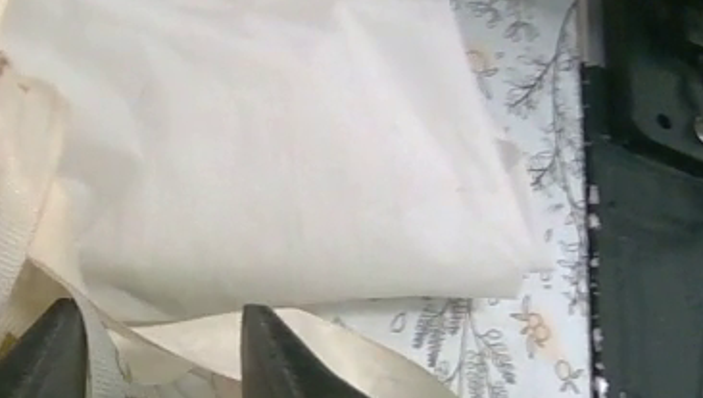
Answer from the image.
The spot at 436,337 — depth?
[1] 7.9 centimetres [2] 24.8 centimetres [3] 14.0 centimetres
2
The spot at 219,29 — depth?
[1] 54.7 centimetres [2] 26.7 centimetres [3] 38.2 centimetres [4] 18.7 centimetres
4
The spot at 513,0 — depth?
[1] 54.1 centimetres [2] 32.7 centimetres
2
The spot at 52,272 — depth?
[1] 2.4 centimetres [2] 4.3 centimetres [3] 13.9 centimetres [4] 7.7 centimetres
3
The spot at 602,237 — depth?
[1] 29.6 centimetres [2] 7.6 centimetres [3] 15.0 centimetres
1
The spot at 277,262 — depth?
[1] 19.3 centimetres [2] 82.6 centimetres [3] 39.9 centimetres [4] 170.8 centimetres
1
